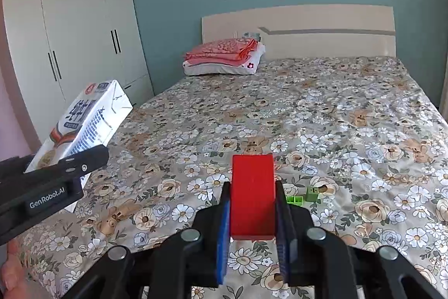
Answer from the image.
Prompt: How long would the red block be if I held it up to a ruler? Tell me briefly.
Response: Roughly 0.040 metres.

Prompt: Can I get the width of the red block? Tell me briefly.
Response: It's about 0.020 metres across.

Prompt: Where along the depth axis is the floral bedspread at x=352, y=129, counting from the camera? Tell me briefly.
Response: Estimated at 0.903 metres.

